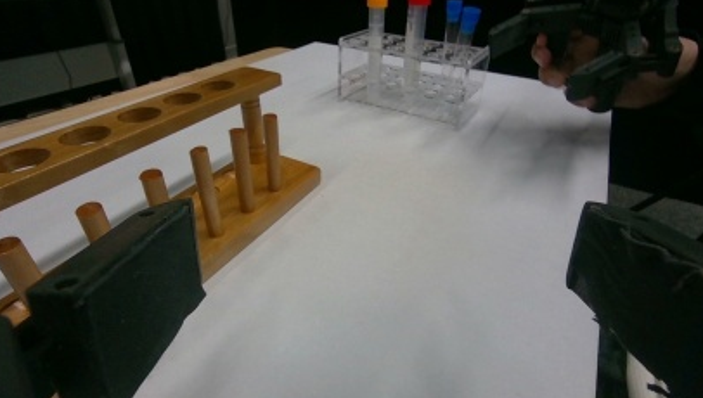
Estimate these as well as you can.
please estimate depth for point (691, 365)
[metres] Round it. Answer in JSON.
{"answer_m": 0.06}

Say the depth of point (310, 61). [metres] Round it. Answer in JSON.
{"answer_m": 0.61}

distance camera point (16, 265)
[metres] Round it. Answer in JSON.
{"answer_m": 0.14}

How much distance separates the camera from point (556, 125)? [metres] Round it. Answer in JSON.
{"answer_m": 0.43}

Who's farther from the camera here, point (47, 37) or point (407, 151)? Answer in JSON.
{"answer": "point (47, 37)"}

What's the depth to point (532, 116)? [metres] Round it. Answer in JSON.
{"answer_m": 0.45}

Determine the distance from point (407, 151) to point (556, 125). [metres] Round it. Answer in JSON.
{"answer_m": 0.19}

